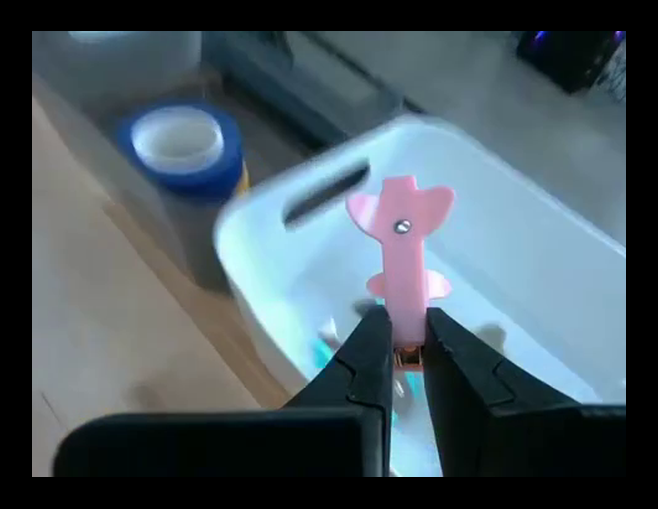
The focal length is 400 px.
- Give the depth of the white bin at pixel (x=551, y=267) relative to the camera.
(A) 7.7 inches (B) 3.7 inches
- A
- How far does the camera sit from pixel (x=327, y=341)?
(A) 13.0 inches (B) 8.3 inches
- B
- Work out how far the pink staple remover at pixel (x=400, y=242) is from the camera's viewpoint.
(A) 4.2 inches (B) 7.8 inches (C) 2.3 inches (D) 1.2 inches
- A
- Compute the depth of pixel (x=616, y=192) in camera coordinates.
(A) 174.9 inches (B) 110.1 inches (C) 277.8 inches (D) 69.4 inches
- D
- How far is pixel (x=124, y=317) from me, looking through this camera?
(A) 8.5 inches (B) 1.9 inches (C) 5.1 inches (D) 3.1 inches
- A
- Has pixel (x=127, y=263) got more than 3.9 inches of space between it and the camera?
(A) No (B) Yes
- B
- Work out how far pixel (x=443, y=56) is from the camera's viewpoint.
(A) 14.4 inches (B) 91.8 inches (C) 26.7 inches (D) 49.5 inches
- B
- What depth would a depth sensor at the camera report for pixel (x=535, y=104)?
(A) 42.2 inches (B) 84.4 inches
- B
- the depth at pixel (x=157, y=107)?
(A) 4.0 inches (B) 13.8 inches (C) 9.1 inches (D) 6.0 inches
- C
